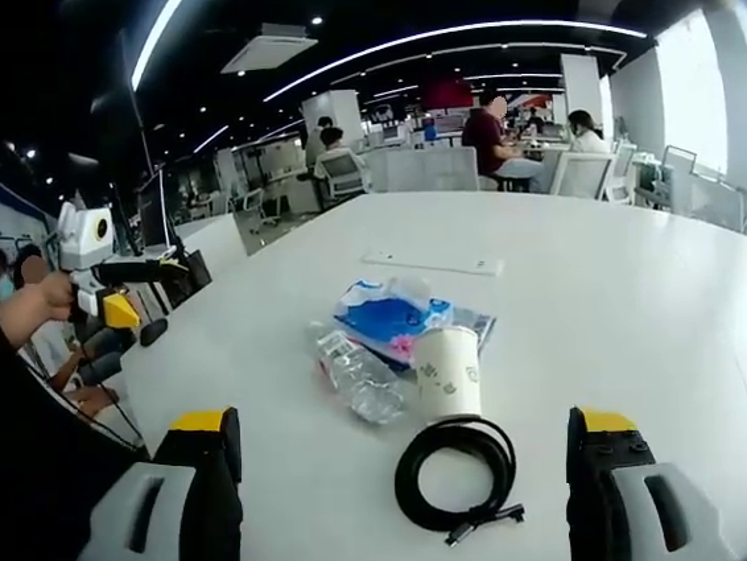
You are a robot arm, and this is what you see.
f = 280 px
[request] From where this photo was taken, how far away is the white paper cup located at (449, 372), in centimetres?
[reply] Approximately 23.8 centimetres.
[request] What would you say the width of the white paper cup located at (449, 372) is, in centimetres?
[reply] Probably around 6.0 centimetres.
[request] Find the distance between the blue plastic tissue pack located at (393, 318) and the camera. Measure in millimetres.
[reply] Depth: 350 millimetres.
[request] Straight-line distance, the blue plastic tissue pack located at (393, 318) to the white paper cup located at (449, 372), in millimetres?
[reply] The distance is about 128 millimetres.
